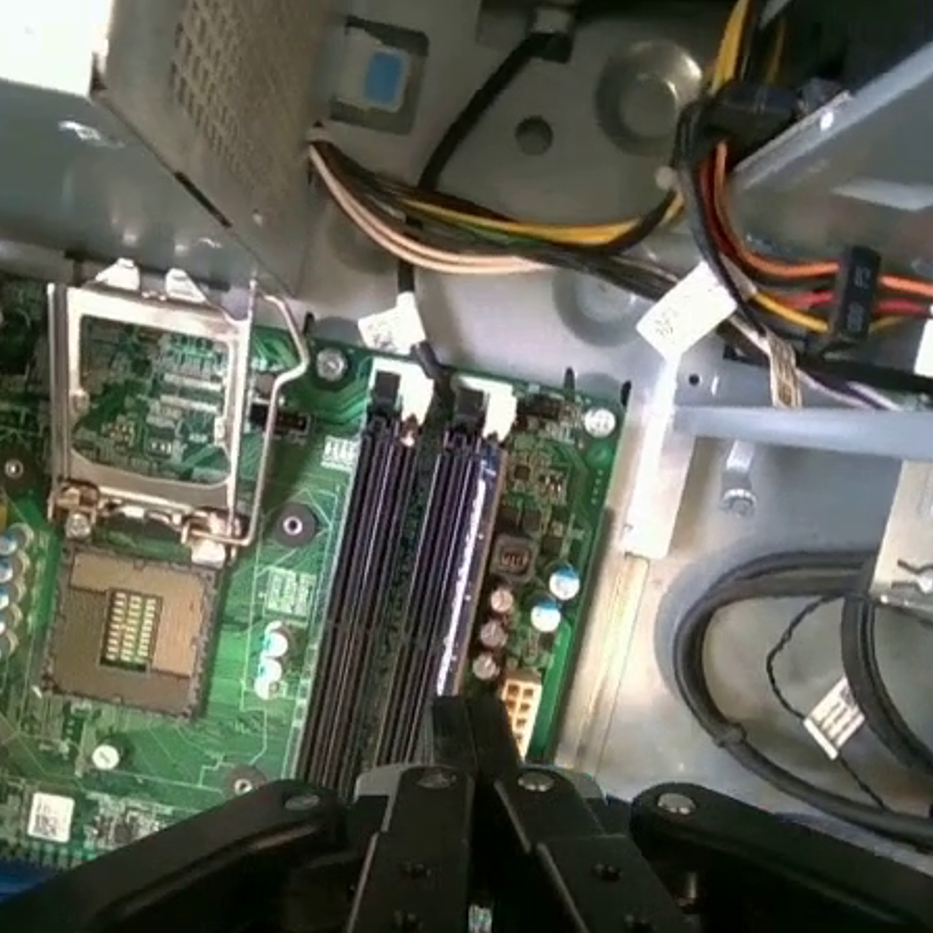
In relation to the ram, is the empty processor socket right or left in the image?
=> left
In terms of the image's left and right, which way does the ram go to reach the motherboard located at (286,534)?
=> left
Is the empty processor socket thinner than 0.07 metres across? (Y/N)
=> Y
